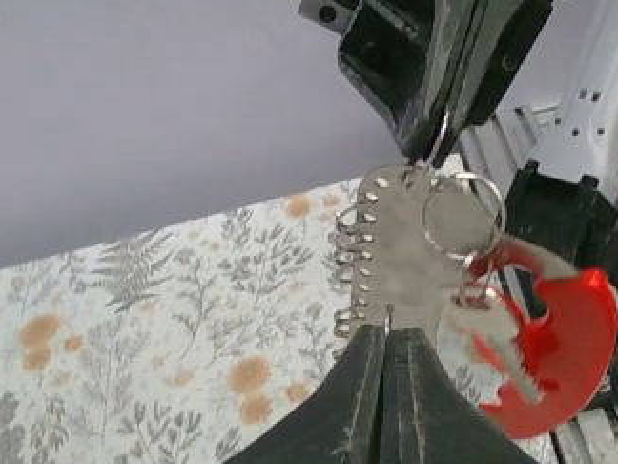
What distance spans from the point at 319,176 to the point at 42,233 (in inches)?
13.64

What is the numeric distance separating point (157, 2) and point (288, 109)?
0.582ft

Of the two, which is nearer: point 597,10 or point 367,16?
point 367,16

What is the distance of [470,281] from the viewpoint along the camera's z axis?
19.6cm

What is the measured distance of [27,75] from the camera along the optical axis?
31.93 inches

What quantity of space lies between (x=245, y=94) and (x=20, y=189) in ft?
0.96

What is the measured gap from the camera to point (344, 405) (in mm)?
98

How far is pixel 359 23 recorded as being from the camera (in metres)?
0.24

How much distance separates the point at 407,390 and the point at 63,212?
88.1 centimetres

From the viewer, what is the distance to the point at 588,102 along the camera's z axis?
0.52 metres

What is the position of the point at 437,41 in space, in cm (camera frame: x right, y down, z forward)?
(3.5, -5.1, 19.8)

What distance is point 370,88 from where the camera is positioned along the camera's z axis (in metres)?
0.23

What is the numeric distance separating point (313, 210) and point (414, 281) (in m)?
0.63

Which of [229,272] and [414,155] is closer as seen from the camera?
[414,155]

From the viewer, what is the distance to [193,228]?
865mm

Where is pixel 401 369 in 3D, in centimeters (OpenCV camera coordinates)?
(1.4, 2.1, 11.4)

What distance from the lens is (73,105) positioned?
2.743 feet

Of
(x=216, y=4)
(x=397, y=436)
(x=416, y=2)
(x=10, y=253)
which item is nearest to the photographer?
(x=397, y=436)

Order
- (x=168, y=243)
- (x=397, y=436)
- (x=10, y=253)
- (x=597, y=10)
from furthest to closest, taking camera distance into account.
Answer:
(x=10, y=253)
(x=168, y=243)
(x=597, y=10)
(x=397, y=436)

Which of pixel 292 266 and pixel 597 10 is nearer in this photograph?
pixel 597 10

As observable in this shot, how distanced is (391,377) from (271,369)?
577 millimetres

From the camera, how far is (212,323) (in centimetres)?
74.1

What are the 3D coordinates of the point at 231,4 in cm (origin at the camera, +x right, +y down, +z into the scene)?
(-7.6, -22.8, 76.7)
